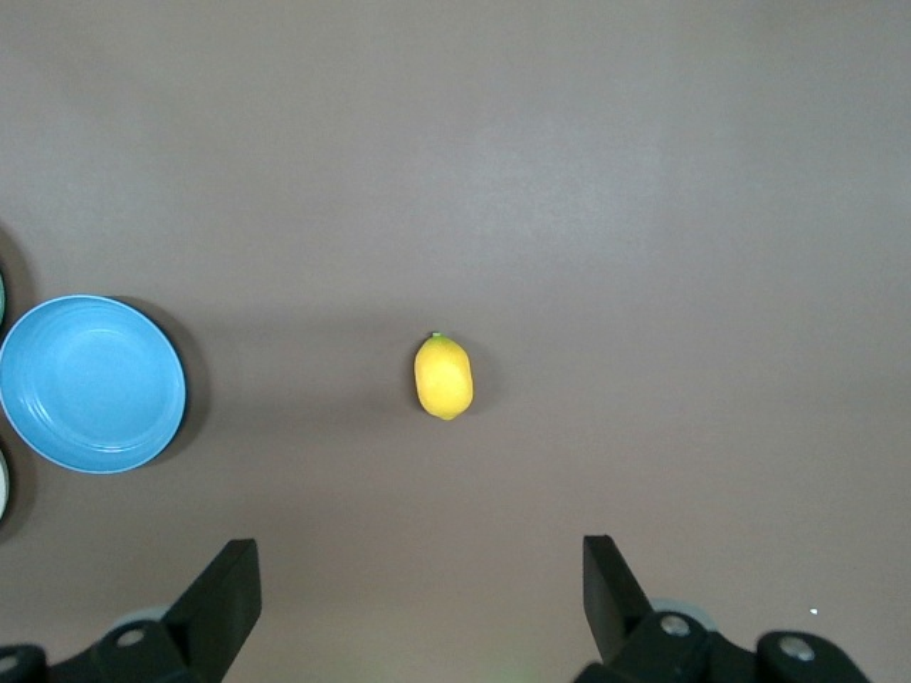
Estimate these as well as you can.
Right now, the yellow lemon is 38.9 cm from the gripper tips.
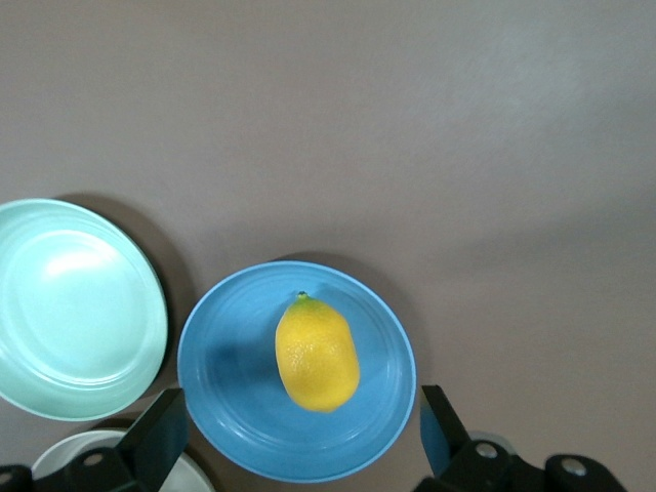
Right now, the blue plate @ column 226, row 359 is 19.0 cm from the gripper tips.
